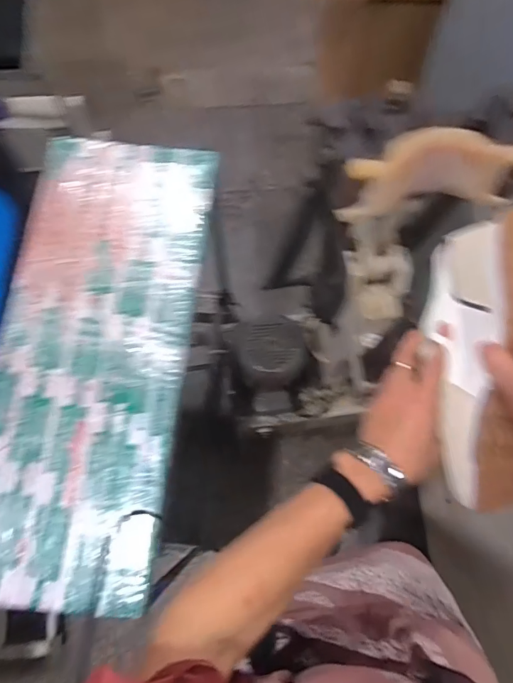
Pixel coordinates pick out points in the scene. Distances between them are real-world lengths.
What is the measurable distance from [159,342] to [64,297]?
191mm

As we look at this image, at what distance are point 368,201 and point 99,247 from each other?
53.1 cm

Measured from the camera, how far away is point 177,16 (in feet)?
7.03

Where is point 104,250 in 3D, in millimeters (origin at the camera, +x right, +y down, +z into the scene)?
(-281, -165, 813)

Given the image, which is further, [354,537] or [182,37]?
[182,37]

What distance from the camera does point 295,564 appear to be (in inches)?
13.48

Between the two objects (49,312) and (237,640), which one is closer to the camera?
(237,640)

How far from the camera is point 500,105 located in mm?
500

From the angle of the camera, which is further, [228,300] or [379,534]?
[228,300]

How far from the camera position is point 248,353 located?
3.199 ft

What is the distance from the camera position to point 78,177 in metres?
0.83

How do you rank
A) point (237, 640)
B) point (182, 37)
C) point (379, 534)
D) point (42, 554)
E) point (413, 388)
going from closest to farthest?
point (237, 640)
point (413, 388)
point (42, 554)
point (379, 534)
point (182, 37)

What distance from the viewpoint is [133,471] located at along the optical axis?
2.229 ft

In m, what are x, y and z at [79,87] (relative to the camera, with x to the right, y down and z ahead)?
(-0.706, -1.007, 1.828)

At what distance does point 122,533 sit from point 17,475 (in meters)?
0.26

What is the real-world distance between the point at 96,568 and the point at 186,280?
0.50 meters

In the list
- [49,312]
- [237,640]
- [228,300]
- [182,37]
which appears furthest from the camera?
[182,37]

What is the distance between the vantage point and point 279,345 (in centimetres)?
98.3

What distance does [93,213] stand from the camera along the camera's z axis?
81.6 cm

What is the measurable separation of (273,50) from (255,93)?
0.805 feet

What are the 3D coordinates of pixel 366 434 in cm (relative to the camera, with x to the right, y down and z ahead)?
(12.3, 10.4, 46.5)

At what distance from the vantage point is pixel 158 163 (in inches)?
33.71

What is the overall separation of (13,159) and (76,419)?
99.4 cm
